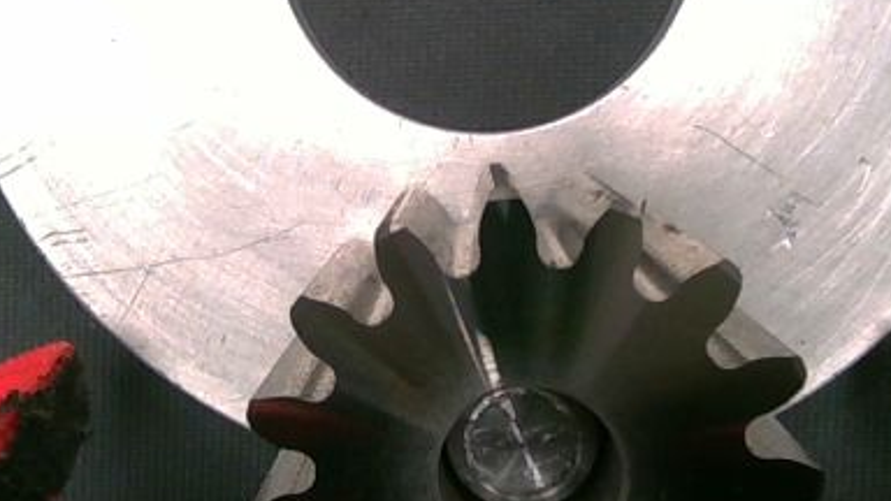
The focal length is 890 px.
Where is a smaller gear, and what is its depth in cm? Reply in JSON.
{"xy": [534, 448], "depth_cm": 8.4}
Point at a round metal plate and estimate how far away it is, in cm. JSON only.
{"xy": [829, 112], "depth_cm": 10.5}
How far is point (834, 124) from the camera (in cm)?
10.5
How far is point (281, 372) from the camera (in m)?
0.085
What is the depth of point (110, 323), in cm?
11.2
